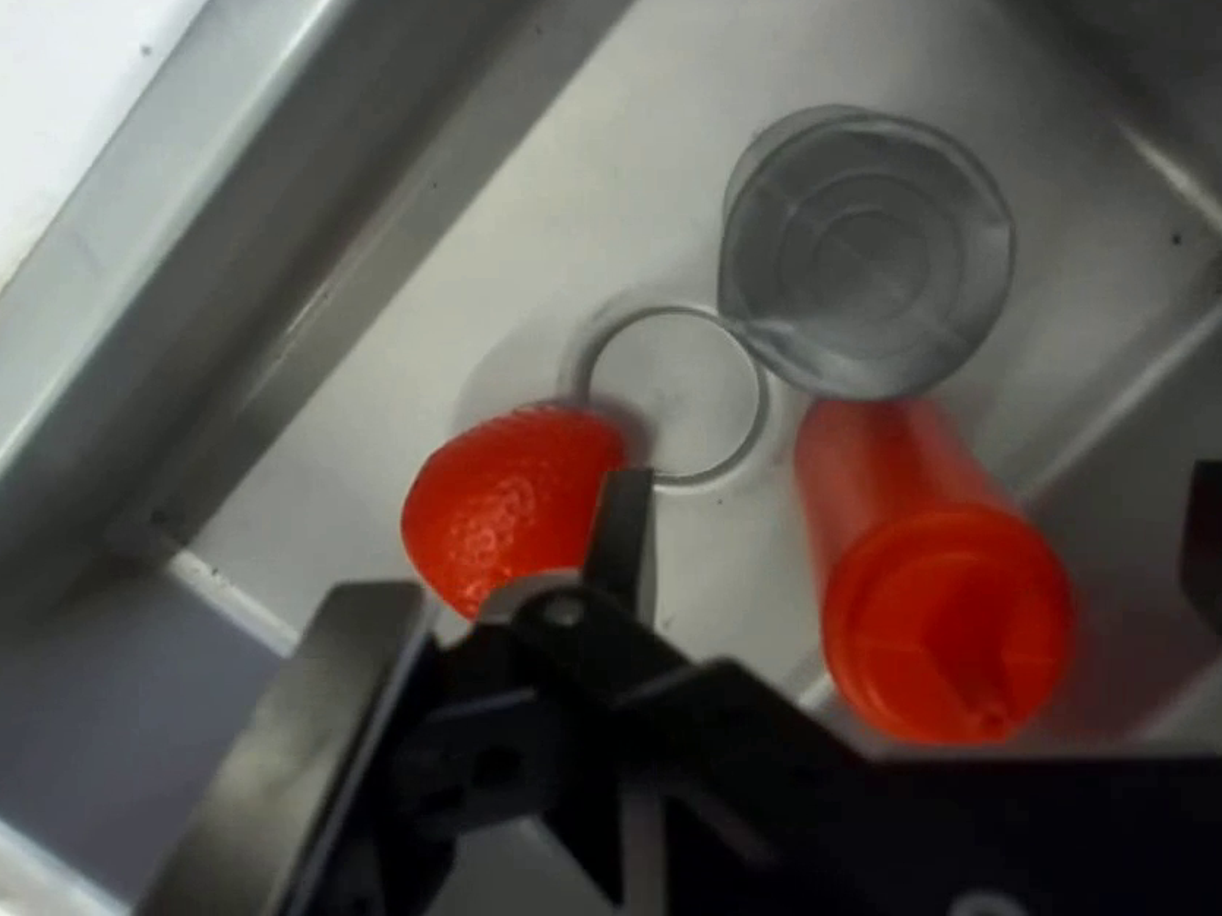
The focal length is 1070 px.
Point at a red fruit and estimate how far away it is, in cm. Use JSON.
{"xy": [508, 501], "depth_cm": 20.2}
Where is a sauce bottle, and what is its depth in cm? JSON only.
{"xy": [946, 618], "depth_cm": 14.1}
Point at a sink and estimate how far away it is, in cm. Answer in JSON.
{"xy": [150, 186], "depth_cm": 14.7}
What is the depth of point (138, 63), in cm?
14.4
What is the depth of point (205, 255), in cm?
16.2
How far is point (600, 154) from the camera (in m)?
0.21
